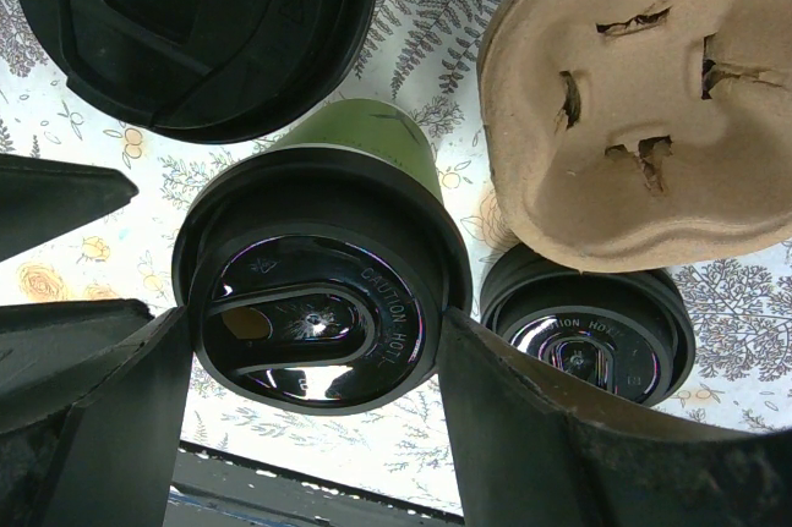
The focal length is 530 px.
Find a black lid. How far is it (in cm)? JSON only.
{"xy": [202, 43], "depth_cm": 11.7}
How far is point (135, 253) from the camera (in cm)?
31.1
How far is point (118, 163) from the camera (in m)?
0.28
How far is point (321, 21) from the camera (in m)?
0.11
